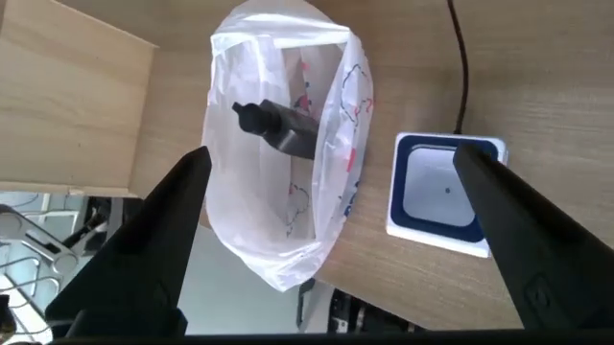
| farther-by the bag seen at (240,220) vs the point at (387,242) | 72 mm. |
